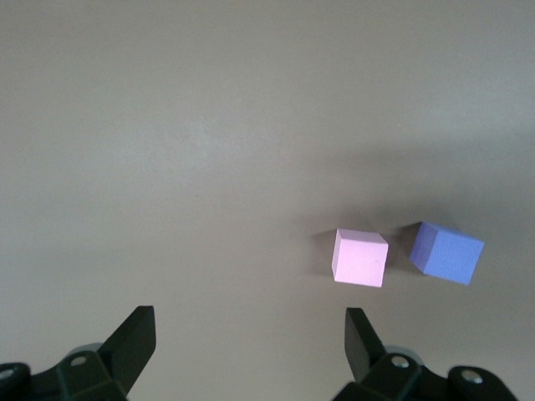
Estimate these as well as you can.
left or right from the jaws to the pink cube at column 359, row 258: right
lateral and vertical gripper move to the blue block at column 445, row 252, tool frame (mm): right: 237, down: 23
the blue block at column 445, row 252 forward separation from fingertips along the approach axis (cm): 25.3
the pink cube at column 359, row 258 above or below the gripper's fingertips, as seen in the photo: above
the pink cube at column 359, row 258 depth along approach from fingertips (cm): 26.4
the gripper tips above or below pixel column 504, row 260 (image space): below
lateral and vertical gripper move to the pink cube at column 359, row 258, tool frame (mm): right: 129, down: 33
